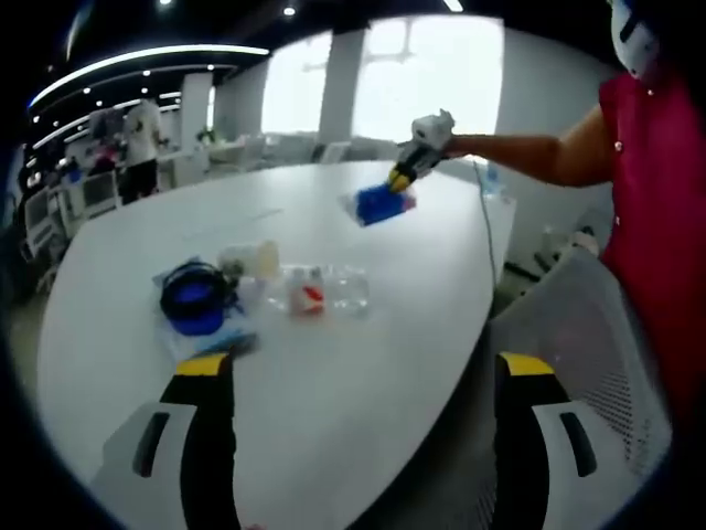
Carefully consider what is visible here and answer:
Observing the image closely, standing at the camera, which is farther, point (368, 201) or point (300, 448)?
point (368, 201)

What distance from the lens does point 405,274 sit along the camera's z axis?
1.376ft

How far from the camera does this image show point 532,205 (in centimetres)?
174.7

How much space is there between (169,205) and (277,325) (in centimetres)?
69.8

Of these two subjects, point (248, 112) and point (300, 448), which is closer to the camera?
point (300, 448)

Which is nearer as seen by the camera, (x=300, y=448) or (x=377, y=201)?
(x=300, y=448)

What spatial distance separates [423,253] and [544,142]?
35.2cm

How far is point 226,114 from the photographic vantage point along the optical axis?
14.042ft

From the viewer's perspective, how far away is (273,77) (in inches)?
126.01

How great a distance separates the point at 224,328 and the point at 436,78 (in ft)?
9.057

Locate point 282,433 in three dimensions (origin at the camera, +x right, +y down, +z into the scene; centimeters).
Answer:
(-7.2, 15.9, 16.1)

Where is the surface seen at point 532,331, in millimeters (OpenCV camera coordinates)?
(213, 91, 226)

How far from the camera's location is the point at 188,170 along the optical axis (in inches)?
86.77

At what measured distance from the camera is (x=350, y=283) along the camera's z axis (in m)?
0.304

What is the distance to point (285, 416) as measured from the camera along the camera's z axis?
17.7cm

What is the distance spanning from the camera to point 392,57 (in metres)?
2.015

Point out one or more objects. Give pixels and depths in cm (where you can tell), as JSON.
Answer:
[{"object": "red shirt", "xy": [656, 166]}, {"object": "clear bottle", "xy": [323, 292]}, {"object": "packet", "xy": [377, 205], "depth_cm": 42.1}, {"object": "thin cable", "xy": [487, 220]}, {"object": "grey mesh chair", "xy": [601, 320]}, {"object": "white cup", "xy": [252, 260], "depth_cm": 30.4}]

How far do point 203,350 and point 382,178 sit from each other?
116.9 centimetres
